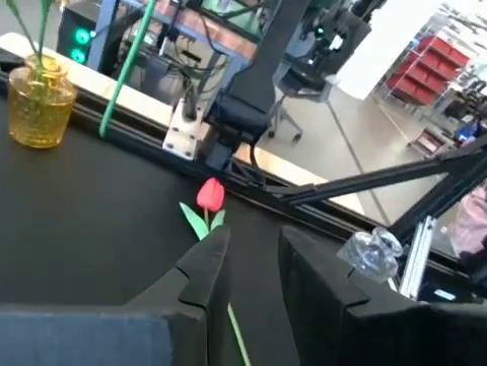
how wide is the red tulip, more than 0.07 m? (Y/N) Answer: N
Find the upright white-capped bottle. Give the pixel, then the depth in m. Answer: Not in the image
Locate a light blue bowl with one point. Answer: Not visible
